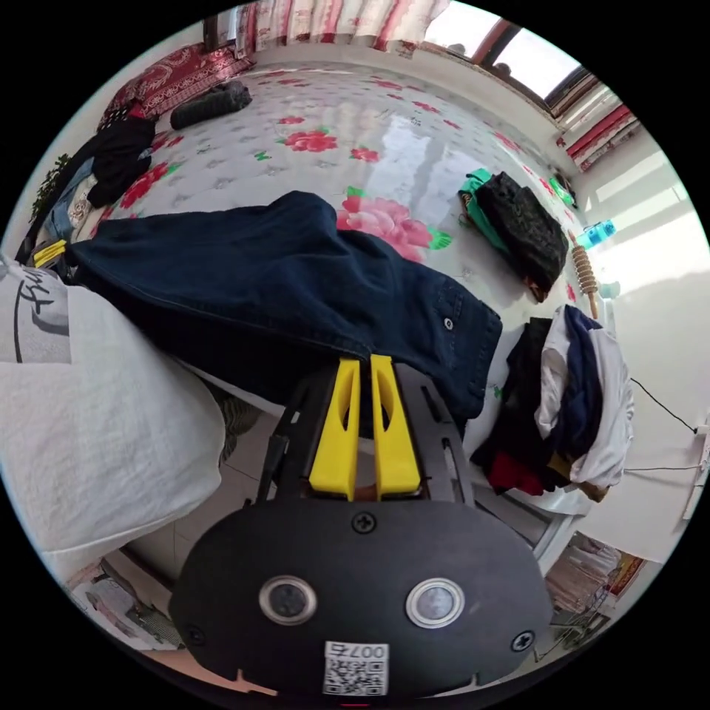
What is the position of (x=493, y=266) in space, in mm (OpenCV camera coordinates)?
(333, -239, 414)

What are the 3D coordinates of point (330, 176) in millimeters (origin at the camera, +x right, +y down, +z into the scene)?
(-62, -442, 371)

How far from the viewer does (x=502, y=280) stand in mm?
414

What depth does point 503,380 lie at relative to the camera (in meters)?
0.389

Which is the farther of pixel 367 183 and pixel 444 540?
pixel 367 183

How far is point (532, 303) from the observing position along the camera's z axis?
42.6 cm

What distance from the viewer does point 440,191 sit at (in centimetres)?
41.8

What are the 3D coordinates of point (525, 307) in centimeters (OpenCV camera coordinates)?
(42.9, -14.6, 42.0)

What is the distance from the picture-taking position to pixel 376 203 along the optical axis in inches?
15.00

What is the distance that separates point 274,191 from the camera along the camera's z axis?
0.344 meters

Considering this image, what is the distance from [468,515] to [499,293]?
518 millimetres

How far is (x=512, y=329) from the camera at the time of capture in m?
0.405

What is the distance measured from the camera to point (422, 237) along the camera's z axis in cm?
39.0

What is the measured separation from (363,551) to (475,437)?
1.361 feet

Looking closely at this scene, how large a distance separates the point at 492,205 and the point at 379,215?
25.2 cm

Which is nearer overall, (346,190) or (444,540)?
(444,540)

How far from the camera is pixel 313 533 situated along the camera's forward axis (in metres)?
0.043

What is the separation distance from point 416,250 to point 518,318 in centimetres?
29.8

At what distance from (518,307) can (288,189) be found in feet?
1.986

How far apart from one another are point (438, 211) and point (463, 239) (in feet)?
0.301
